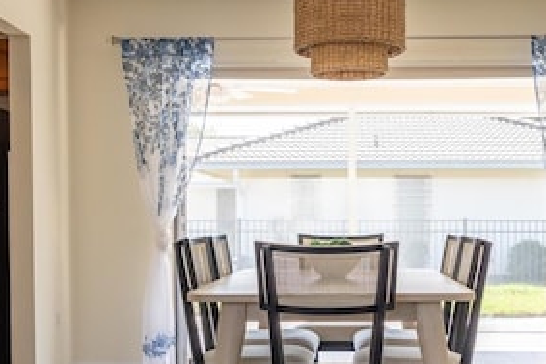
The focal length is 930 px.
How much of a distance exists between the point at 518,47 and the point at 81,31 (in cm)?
266

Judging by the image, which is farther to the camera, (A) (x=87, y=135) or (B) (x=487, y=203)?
(B) (x=487, y=203)

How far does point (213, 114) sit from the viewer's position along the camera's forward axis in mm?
6387

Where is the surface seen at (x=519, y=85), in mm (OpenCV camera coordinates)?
(1723, -672, 6446)

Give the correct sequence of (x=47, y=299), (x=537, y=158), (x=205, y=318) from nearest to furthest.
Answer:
(x=205, y=318) → (x=47, y=299) → (x=537, y=158)

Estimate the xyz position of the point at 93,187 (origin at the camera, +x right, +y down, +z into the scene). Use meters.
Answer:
(-1.10, 0.04, 5.82)

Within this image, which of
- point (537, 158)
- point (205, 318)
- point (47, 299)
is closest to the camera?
point (205, 318)

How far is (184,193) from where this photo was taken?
5.78 metres

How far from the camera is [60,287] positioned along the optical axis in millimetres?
5622

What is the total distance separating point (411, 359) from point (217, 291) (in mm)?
772

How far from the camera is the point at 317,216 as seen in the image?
6.87 meters

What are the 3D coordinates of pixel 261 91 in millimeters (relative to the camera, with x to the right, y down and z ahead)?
(-75, -620, 6474)

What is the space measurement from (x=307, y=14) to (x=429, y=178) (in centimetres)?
332

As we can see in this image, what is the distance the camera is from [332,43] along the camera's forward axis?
391 centimetres

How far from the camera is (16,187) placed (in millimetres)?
5224

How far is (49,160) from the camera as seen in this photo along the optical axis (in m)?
5.50

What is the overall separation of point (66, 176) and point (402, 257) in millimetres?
2615

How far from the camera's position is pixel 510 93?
674 centimetres

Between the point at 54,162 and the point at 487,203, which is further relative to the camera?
the point at 487,203

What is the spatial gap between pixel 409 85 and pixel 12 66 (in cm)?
282

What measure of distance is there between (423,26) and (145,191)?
196cm

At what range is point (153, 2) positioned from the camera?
5.83 m

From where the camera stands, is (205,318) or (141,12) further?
(141,12)
